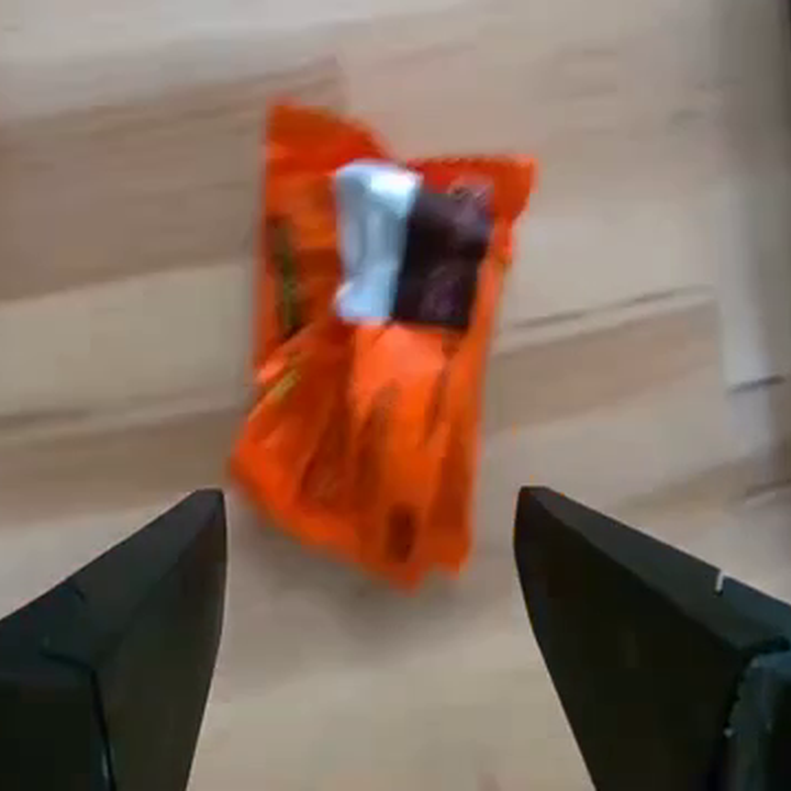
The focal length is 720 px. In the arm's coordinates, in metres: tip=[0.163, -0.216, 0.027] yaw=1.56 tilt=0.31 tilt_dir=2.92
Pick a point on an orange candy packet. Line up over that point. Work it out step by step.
Orange candy packet: pixel (357, 449)
Going straight down, the gripper lands at: (366, 491)
Offset right in the image ≈ -0.002 m
Offset up in the image ≈ 0.008 m
Image right, in the arm's axes = (cos(yaw), sin(yaw)) = (cos(1.56), sin(1.56)) = (0.011, 1.000)
Image up, in the arm's axes = (-sin(yaw), cos(yaw)) = (-1.000, 0.011)
Move = offset right * image right + offset up * image up = -0.002 * (0.011, 1.000) + 0.008 * (-1.000, 0.011) = (-0.008, -0.002) m
Goal = tip + move = (0.163, -0.216) + (-0.008, -0.002) = (0.155, -0.218) m
Length of the move = sqrt((-0.008)^2 + (-0.002)^2) = 0.008 m
Lined up to begin with (within 0.02 m)? 0.008 < 0.02, so yes
